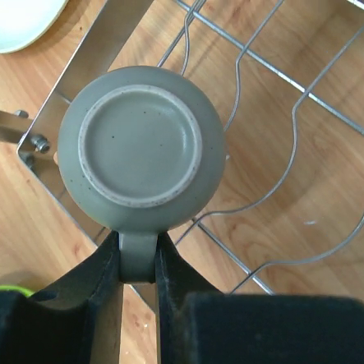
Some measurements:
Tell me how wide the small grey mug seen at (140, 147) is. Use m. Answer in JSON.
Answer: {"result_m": 0.056}
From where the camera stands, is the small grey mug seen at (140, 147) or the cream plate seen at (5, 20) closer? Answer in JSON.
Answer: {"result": "small grey mug"}
